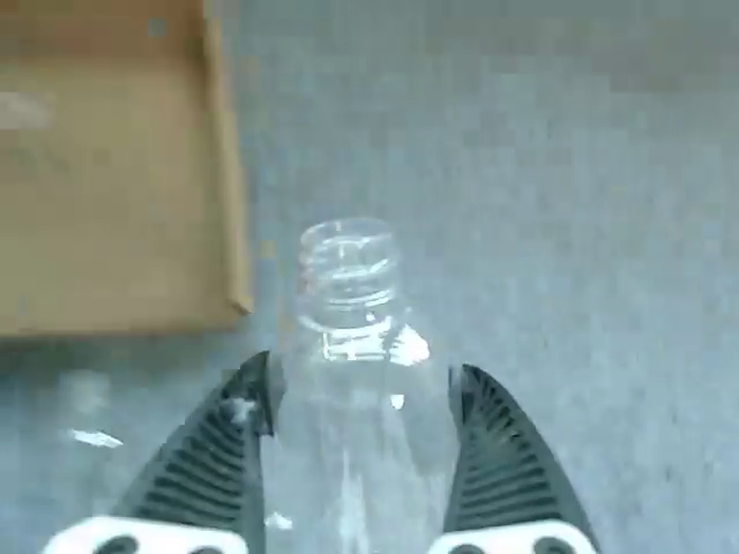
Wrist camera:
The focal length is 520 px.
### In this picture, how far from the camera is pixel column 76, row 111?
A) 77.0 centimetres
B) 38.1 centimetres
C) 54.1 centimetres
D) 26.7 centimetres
D

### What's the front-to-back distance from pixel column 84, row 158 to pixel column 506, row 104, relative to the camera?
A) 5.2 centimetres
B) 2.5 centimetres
A

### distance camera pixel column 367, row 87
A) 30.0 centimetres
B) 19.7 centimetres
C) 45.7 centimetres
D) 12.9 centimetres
A

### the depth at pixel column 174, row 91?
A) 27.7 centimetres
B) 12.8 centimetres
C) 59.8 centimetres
A

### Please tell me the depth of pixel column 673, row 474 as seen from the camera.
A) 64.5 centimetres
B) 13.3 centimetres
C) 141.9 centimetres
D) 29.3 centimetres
D

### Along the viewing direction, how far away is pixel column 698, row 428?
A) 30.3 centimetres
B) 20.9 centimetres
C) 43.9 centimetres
A

